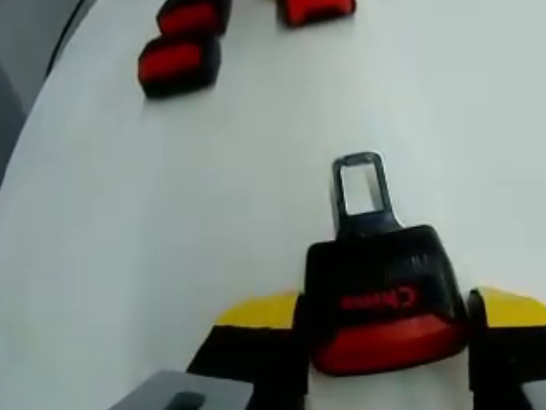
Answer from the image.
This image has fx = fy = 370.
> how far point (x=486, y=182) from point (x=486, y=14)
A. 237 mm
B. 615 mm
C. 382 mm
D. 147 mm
D. 147 mm
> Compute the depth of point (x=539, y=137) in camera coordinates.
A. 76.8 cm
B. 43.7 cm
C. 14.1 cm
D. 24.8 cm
C. 14.1 cm
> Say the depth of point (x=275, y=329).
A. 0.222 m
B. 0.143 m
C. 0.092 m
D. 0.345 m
C. 0.092 m
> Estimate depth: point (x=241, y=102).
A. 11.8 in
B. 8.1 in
B. 8.1 in
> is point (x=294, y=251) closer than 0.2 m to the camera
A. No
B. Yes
B. Yes
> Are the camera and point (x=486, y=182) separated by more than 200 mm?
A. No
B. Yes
A. No
